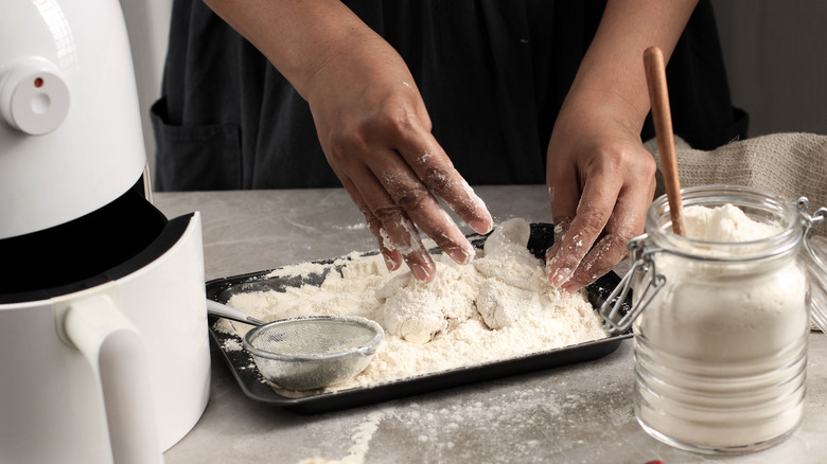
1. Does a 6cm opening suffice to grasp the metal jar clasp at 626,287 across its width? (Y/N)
Y
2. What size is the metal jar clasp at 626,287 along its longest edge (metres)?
about 0.07m
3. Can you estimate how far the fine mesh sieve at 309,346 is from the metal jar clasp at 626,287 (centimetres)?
about 25cm
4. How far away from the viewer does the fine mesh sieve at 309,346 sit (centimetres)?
about 100cm
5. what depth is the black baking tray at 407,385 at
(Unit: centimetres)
about 97cm
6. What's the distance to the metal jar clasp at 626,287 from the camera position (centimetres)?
about 93cm
